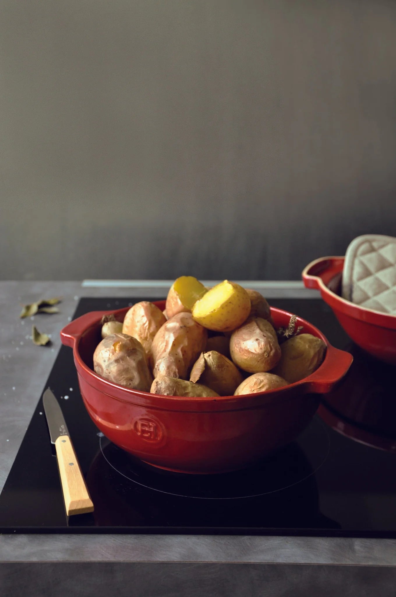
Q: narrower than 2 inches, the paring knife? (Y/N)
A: Y
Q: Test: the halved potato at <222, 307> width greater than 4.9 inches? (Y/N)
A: N
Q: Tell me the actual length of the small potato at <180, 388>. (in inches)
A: close to 2.8 inches
